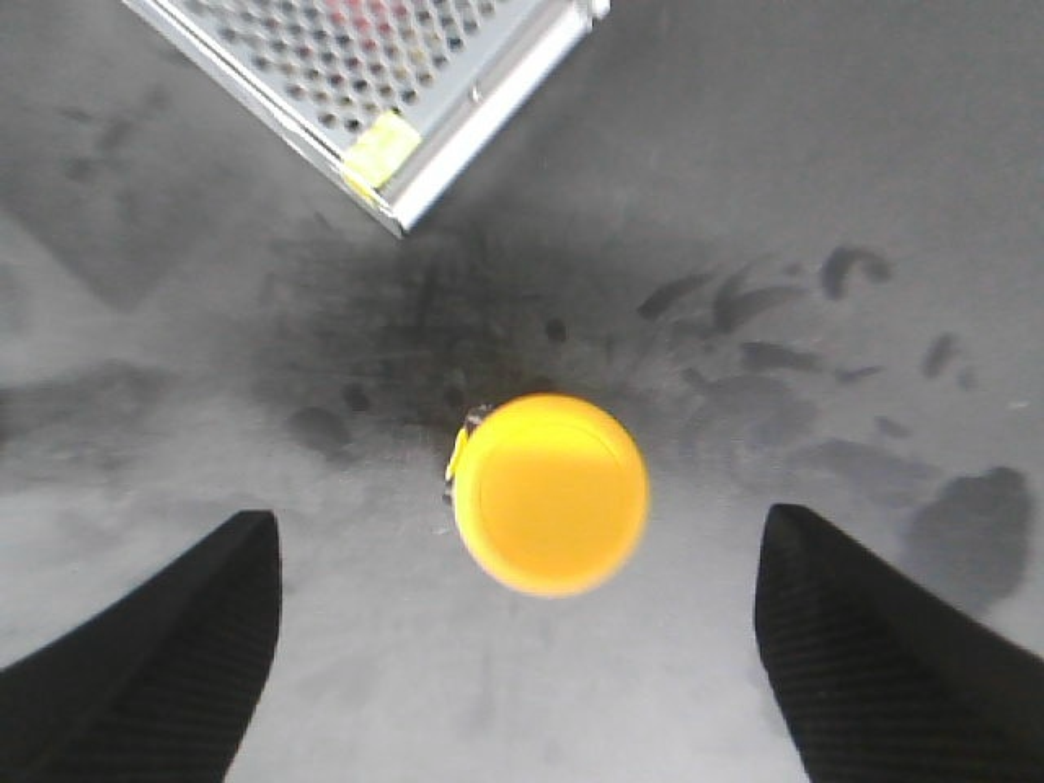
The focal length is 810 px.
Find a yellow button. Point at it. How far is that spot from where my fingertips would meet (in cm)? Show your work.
Where the fingertips would meet: pixel (522, 567), depth ≈ 12.0 cm
Yellow button: pixel (552, 482), depth ≈ 15.9 cm
Forward = object depth - fingertip depth = 15.9 - 12.0 = 3.9 cm
Right of the fingertips ≈ 0.6 cm
Down from the fingertips ≈ -0.7 cm
Total distance = √(forward² + right² + down²) = √(3.9² + 0.6² + (-0.7)²) = 4.0 cm
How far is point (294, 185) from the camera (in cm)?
23.5
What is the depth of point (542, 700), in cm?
22.9
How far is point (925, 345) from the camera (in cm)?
24.6
